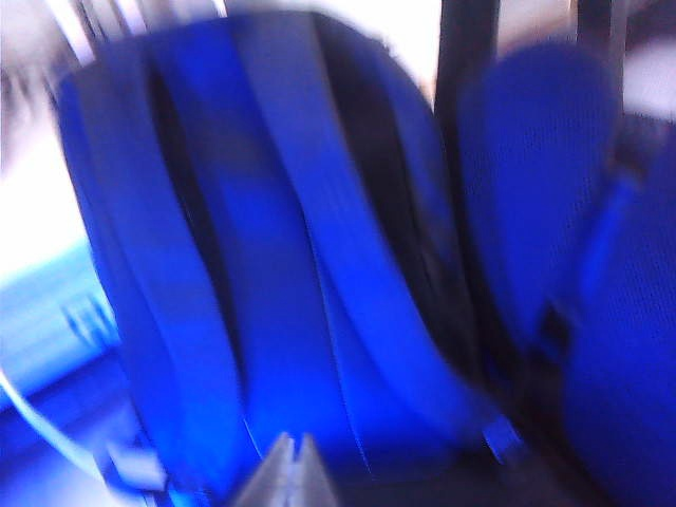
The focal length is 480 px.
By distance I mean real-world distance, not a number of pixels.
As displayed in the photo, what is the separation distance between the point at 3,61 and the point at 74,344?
0.700m

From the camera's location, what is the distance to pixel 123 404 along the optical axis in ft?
4.282

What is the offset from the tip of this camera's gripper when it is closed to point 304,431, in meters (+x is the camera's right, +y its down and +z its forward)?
(-0.029, 0.134, 0.363)

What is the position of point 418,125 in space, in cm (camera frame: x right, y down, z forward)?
(6.1, -10.4, 39.5)

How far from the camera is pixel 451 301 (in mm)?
452

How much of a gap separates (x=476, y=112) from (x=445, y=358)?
0.207 meters

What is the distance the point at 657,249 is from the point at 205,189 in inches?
12.68

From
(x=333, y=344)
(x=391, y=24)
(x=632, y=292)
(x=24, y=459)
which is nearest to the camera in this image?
(x=632, y=292)

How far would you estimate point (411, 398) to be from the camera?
0.432m

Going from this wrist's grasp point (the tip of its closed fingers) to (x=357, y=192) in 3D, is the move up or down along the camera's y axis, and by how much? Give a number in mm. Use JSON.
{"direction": "up", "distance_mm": 80}

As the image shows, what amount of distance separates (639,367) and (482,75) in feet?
0.812

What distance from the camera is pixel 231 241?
15.88 inches

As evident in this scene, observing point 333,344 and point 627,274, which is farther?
point 333,344

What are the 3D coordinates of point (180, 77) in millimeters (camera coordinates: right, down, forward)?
(-123, -131, 361)

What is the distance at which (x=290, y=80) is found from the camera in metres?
0.338

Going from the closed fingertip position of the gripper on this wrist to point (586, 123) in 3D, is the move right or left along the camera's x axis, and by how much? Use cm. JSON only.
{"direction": "right", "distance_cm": 17.3}

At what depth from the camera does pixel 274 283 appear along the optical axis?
413 millimetres

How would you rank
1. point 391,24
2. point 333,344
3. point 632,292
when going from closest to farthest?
point 632,292
point 333,344
point 391,24

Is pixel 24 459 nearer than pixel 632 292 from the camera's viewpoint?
No

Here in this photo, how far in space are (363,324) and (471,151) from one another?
0.569ft

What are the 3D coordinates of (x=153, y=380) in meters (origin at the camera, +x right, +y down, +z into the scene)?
(-0.171, 0.115, 0.432)

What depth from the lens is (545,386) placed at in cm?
44.5

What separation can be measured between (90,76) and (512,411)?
0.494 metres

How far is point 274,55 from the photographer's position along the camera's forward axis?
338mm

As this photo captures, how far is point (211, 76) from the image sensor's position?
360 millimetres

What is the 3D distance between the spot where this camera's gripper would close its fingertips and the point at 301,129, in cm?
27.9

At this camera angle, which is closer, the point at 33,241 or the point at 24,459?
the point at 33,241
